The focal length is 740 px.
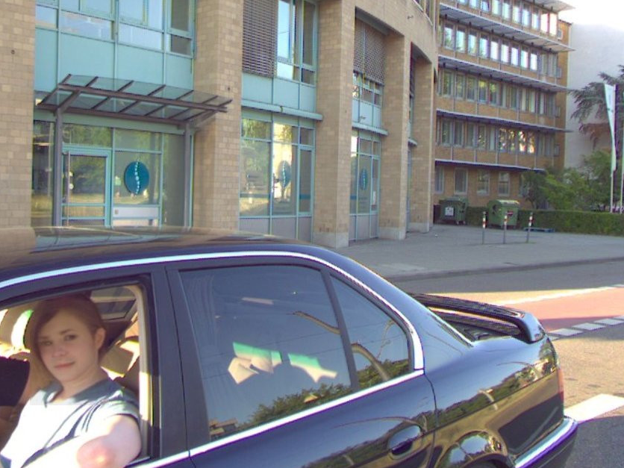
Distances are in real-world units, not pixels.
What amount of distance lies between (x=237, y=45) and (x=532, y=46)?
152 ft

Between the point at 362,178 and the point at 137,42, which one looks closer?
the point at 137,42

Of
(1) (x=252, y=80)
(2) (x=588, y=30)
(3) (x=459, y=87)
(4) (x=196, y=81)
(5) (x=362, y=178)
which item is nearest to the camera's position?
(4) (x=196, y=81)

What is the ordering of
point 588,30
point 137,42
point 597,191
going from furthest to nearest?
point 588,30, point 597,191, point 137,42

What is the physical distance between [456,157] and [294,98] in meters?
29.5

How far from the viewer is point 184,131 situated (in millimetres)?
16149

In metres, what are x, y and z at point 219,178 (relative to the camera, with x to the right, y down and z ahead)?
(-2.09, -1.21, 16.50)

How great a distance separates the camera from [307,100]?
20877 millimetres

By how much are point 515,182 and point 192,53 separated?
146 ft

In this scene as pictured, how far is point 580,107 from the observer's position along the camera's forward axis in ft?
193

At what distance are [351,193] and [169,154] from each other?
695 cm

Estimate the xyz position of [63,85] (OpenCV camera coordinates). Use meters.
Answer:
(-4.36, -2.51, 12.45)

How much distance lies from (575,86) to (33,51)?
173ft

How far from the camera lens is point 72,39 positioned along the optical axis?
1400 cm

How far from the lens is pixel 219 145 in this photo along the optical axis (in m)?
16.5

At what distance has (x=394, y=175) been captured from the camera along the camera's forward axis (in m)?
26.2

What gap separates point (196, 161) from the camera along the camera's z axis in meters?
16.7

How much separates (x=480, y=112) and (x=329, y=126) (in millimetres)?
31097

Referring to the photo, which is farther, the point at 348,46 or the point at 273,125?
the point at 348,46

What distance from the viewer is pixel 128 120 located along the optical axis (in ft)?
49.2

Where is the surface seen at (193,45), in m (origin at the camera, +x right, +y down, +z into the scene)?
(-2.70, -4.15, 16.57)

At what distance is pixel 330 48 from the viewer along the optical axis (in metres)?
21.0

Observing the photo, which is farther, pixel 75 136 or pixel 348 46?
pixel 348 46
